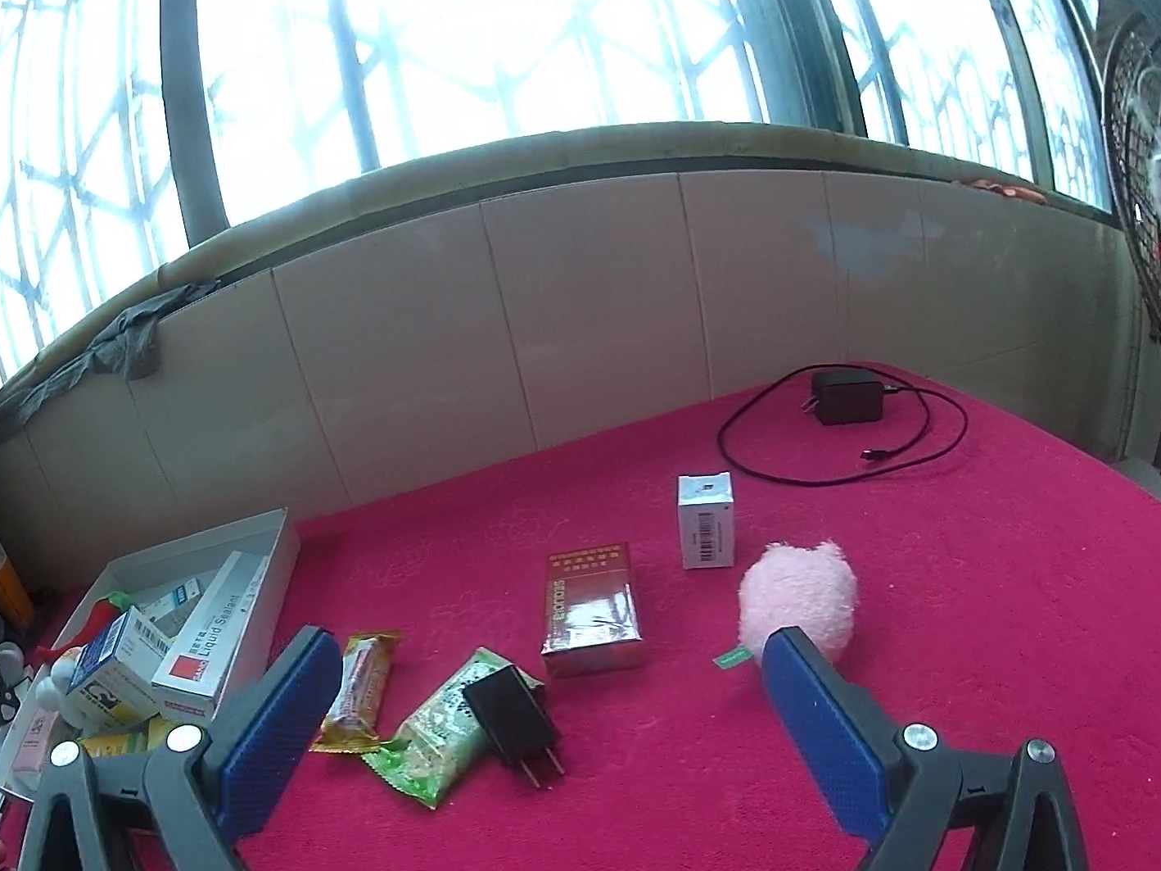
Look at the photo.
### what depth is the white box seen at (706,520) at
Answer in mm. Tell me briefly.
The depth of the white box seen at (706,520) is 287 millimetres.

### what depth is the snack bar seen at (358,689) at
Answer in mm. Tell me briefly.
The depth of the snack bar seen at (358,689) is 242 millimetres.

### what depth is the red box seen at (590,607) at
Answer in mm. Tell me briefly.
The depth of the red box seen at (590,607) is 268 millimetres.

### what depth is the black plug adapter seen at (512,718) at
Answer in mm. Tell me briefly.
The depth of the black plug adapter seen at (512,718) is 210 millimetres.

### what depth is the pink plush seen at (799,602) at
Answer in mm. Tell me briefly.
The depth of the pink plush seen at (799,602) is 207 millimetres.

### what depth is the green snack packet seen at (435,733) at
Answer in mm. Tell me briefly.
The depth of the green snack packet seen at (435,733) is 223 millimetres.

